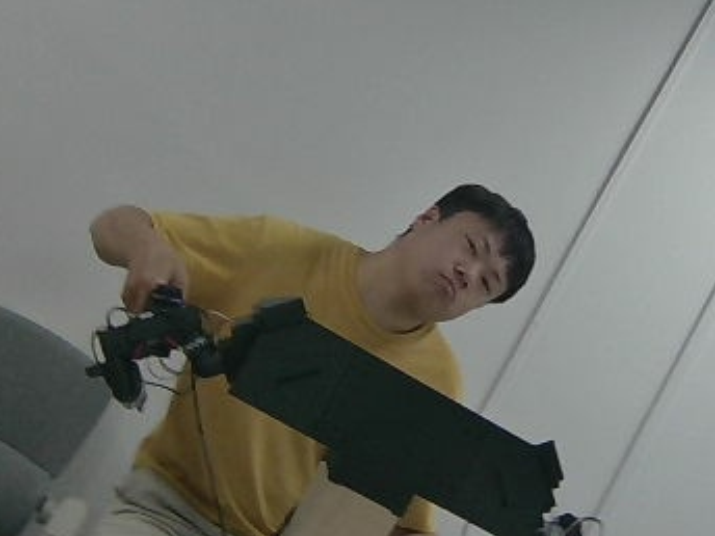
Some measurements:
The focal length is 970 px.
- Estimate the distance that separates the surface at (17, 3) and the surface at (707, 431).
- About 2.09 m.
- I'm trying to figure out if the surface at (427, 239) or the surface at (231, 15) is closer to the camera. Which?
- The surface at (427, 239).
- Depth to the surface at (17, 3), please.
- About 2.33 m.
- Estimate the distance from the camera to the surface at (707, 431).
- About 2.63 m.
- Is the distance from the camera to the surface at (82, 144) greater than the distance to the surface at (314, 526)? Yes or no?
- Yes.
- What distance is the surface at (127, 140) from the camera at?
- About 2.39 m.
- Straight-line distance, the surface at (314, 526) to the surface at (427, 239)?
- About 0.51 m.
